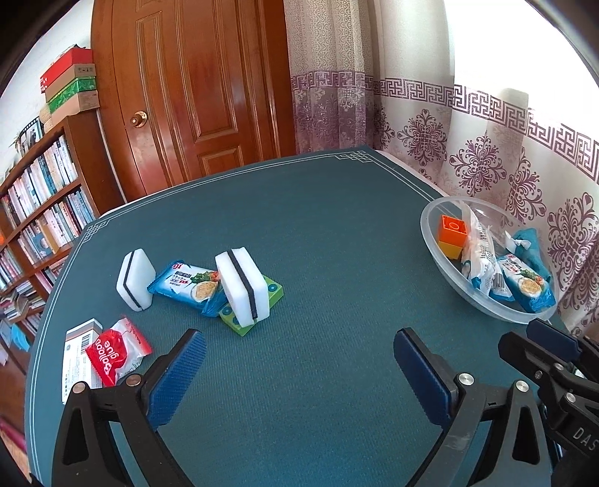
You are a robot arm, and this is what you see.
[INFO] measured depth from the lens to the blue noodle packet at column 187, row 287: 21.5cm
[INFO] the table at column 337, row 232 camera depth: 29.2cm
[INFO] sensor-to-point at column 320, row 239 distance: 28.5cm
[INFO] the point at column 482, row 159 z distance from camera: 29.7cm
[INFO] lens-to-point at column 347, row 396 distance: 15.4cm
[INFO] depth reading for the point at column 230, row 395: 15.9cm
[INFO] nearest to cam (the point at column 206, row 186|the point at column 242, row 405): the point at column 242, row 405
